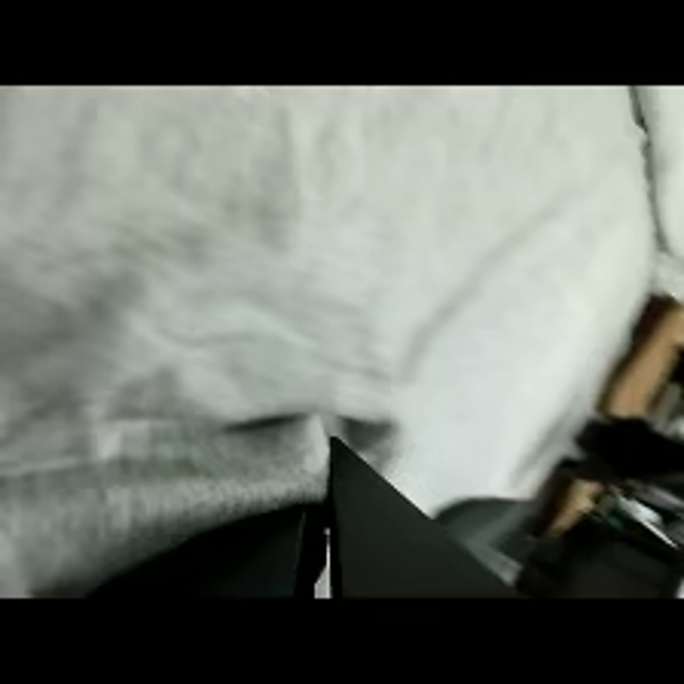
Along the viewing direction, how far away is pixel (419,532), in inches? 4.9
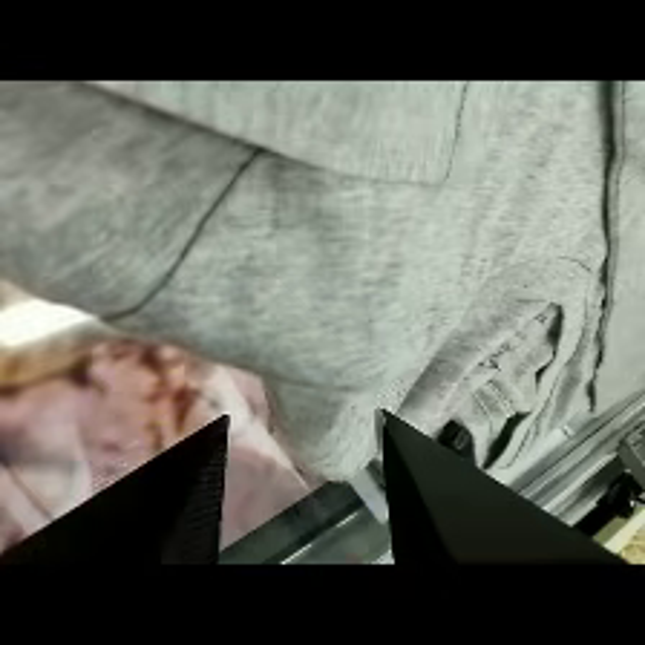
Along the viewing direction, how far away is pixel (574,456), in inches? 21.1
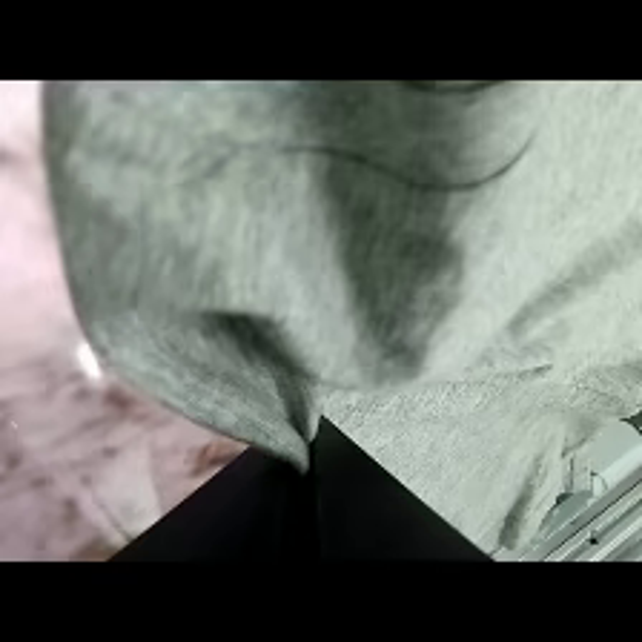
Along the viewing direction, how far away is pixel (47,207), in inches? 4.2
